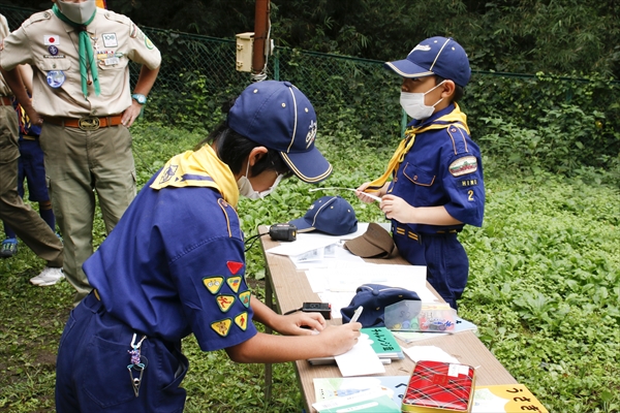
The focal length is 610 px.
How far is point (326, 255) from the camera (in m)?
2.562
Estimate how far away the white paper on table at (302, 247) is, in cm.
265.6
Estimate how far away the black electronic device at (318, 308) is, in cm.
197.4
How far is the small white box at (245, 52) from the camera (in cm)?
605.9
